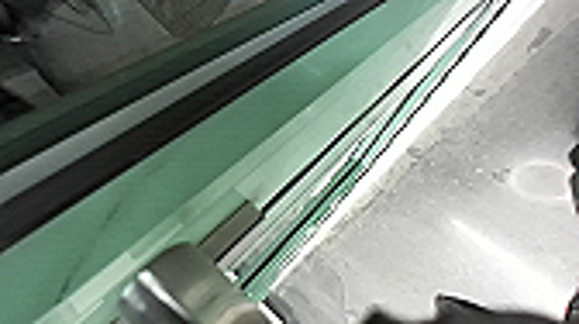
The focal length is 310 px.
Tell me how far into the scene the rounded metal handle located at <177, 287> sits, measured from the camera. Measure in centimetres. 12.4 centimetres, roughly.
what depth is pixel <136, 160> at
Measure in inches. 4.8 inches.
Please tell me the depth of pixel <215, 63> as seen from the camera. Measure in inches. Roughly 5.8 inches from the viewpoint.
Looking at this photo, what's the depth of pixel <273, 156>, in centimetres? The camera is 17.8 centimetres from pixel <273, 156>.
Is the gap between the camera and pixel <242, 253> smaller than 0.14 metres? Nope.
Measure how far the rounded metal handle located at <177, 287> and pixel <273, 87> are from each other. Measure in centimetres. 9.8 centimetres or so.
